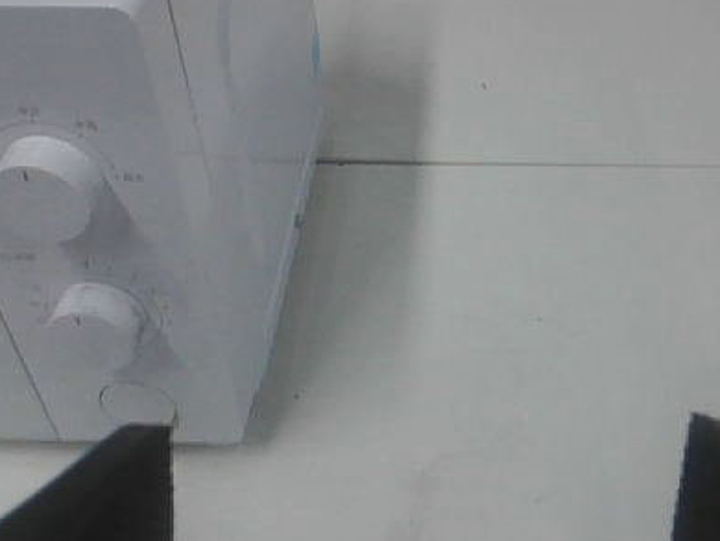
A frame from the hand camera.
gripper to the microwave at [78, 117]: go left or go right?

left

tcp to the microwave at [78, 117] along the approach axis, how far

225 mm

